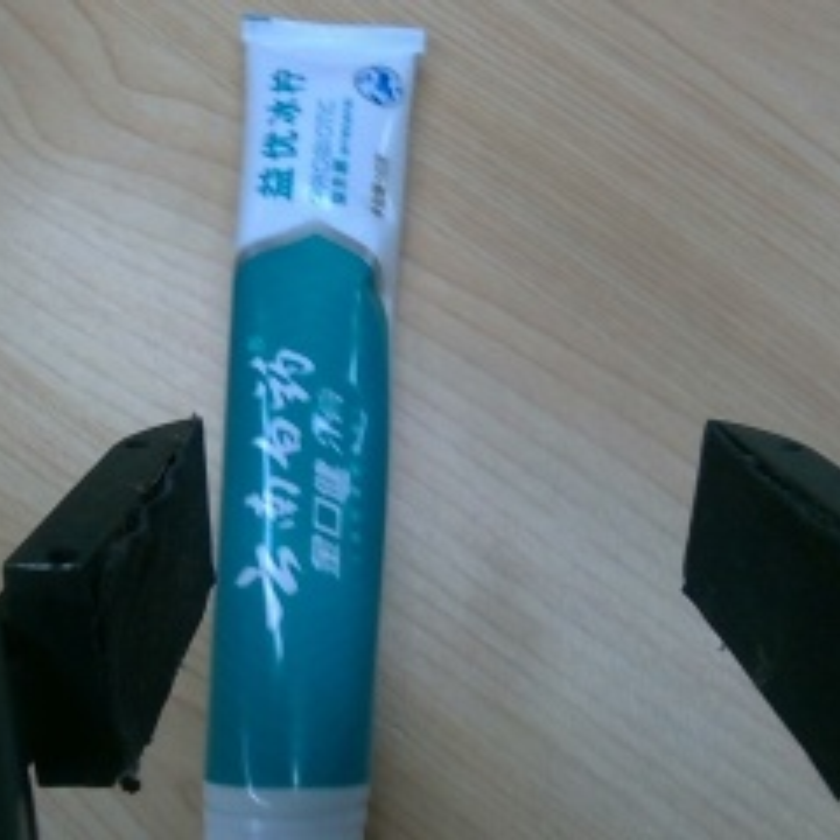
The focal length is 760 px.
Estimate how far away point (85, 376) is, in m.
0.17
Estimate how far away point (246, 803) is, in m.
0.13
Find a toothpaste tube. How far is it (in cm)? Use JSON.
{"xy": [330, 75], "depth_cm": 18.1}
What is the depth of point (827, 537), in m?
0.07
